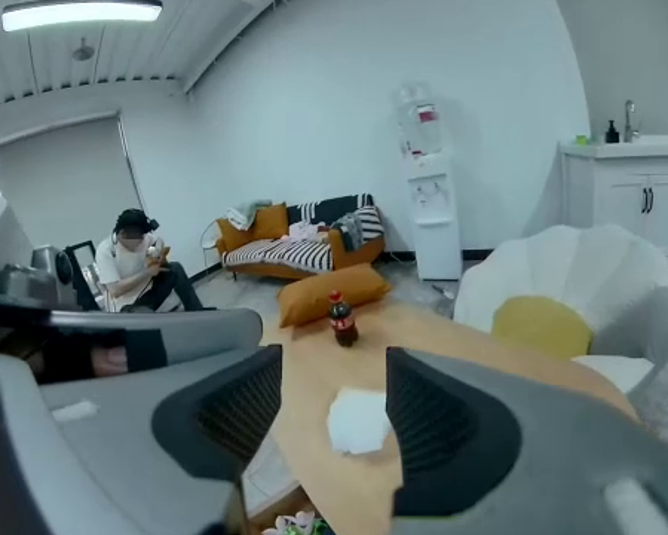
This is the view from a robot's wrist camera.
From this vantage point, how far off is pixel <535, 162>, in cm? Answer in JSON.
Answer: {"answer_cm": 104.9}
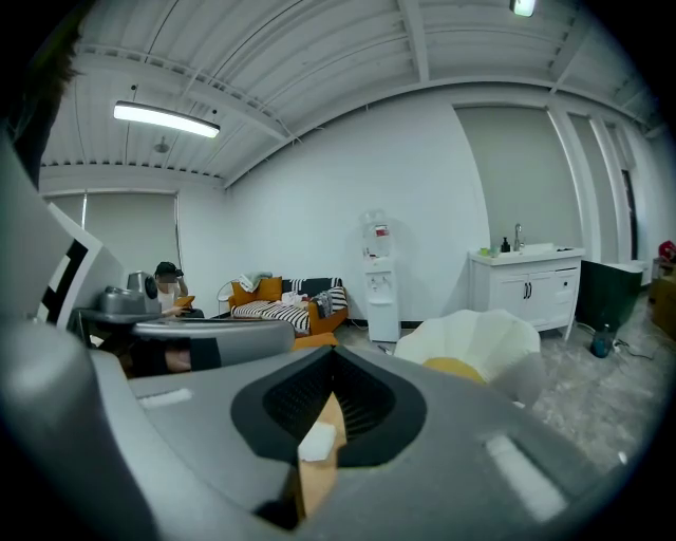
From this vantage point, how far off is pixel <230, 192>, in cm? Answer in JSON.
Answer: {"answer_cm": 280.7}
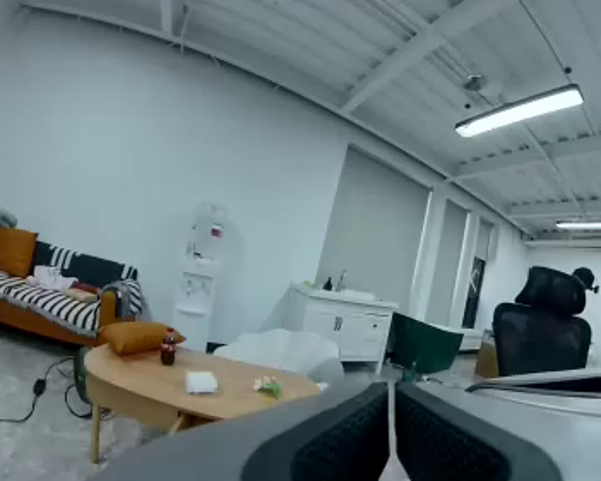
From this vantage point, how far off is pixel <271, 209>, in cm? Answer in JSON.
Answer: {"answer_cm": 259.5}
